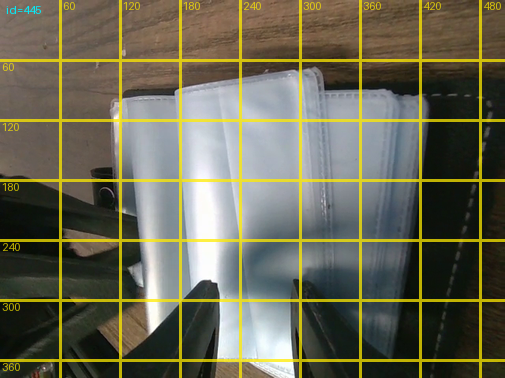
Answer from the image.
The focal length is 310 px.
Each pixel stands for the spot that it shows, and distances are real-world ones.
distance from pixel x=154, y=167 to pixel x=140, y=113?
Looks like 25mm.
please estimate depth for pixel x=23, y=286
Roughly 102mm from the viewpoint.
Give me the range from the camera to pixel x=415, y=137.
That's 68mm.
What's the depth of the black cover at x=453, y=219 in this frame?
The depth is 68mm.
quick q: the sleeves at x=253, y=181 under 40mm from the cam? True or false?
false
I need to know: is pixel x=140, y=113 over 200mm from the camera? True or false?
false
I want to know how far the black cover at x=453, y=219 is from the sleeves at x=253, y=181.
I'd say 51mm.
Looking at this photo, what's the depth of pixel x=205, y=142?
The camera is 97mm from pixel x=205, y=142.
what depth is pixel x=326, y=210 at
81mm or so.
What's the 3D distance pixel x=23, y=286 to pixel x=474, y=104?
Roughly 138mm.
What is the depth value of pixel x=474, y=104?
Roughly 64mm from the viewpoint.
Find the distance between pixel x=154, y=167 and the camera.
125mm, roughly.
